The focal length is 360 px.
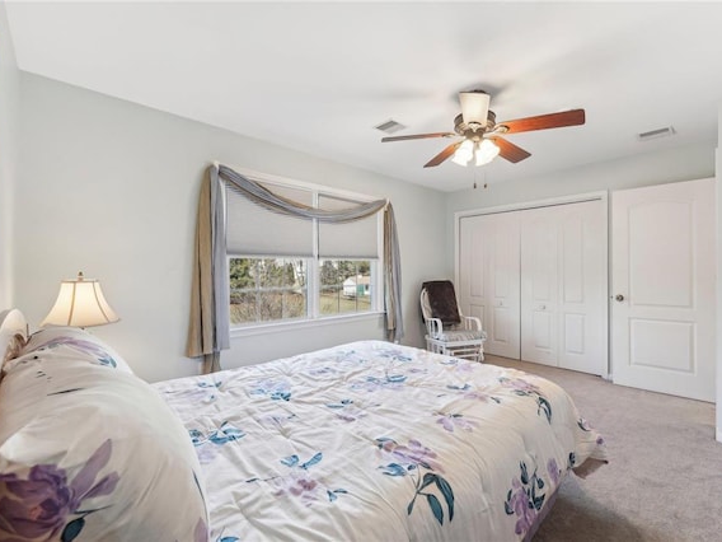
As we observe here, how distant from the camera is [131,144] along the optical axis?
257 centimetres

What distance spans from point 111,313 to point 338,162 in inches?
100

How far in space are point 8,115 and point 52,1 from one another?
1.83 feet

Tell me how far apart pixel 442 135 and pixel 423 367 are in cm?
147

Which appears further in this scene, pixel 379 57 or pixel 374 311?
pixel 374 311

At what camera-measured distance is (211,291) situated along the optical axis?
2830mm

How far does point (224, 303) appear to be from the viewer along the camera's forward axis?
114 inches

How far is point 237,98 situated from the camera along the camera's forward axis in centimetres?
251

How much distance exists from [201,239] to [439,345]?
2.75m

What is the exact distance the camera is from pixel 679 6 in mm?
1614

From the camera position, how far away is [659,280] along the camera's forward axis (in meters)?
3.40

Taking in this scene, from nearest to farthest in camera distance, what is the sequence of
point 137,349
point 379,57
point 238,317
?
1. point 379,57
2. point 137,349
3. point 238,317

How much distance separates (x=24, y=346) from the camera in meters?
1.20

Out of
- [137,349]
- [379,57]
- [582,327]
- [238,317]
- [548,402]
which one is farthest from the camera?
[582,327]

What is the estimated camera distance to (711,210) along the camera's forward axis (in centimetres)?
310

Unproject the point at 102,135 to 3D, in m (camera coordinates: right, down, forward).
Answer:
(-1.73, -0.91, 2.46)

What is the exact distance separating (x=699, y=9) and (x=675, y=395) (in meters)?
3.23

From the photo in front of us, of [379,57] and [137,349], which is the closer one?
[379,57]

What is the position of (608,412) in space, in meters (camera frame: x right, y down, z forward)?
(2.09, 1.19, 2.94)

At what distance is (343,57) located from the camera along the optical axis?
2.02 m

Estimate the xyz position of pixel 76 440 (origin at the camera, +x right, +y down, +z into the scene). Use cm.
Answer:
(-43, 26, 55)

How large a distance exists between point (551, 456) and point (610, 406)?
219 centimetres

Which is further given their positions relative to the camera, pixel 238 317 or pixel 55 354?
pixel 238 317
